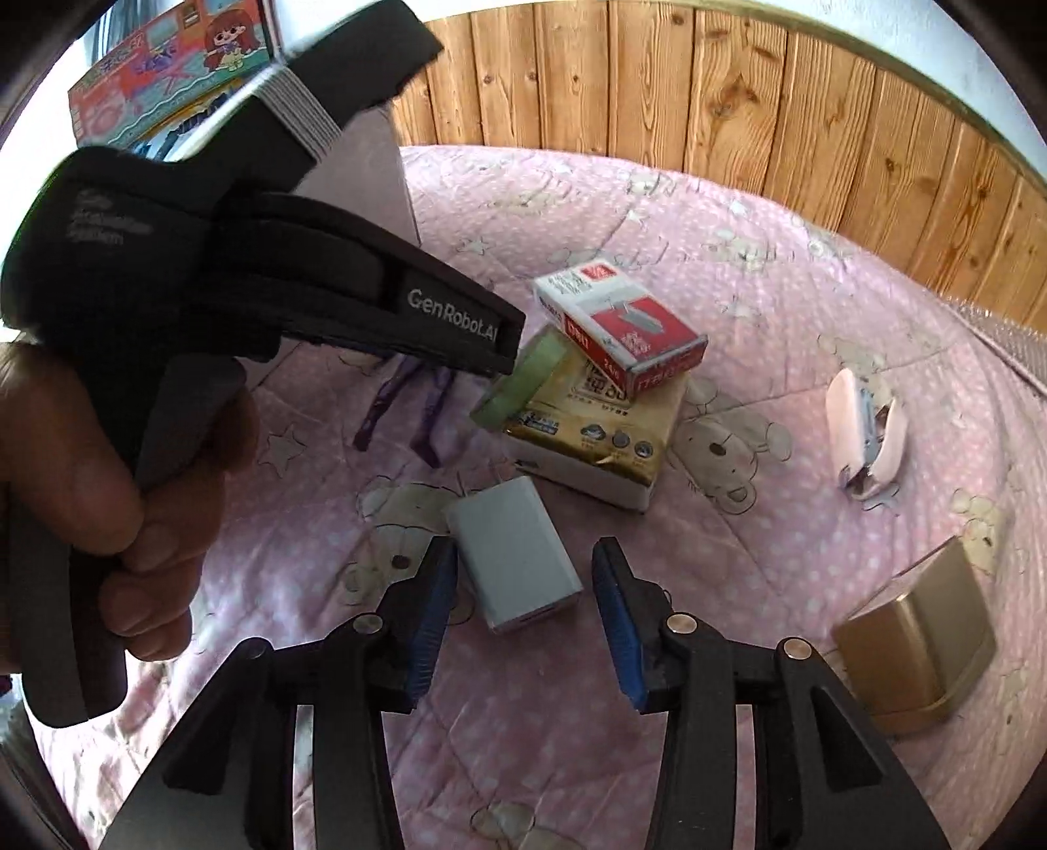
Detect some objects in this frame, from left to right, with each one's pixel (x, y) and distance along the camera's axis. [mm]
- white box: [521, 571]; 111 mm
- red and white box: [638, 342]; 130 mm

